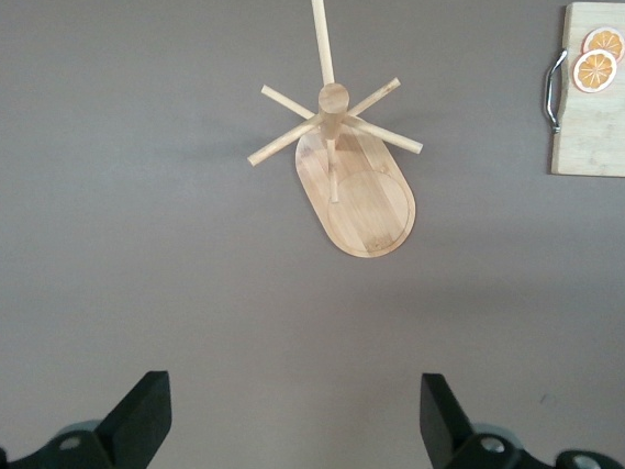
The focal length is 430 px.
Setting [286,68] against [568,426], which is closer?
[286,68]

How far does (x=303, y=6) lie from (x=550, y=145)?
414mm

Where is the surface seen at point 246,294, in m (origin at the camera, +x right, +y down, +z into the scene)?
(-0.100, 0.092, 0.651)

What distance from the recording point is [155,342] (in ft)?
2.169

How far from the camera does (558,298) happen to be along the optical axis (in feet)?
2.102

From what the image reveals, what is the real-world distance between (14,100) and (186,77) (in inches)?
10.02

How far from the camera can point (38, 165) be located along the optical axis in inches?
25.10

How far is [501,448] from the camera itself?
100 millimetres

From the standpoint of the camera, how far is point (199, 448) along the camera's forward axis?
678 millimetres

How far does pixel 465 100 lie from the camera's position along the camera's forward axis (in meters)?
0.615

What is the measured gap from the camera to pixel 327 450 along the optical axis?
67.3 centimetres

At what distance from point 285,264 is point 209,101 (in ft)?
0.863

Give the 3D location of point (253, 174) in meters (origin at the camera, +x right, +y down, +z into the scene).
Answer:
(-0.087, -0.089, 0.633)

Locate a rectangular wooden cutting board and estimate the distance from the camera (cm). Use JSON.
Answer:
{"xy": [615, 134], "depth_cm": 59.9}

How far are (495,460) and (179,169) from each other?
1.991 feet

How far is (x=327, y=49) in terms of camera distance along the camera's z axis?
380 mm

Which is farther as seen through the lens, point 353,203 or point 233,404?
point 233,404
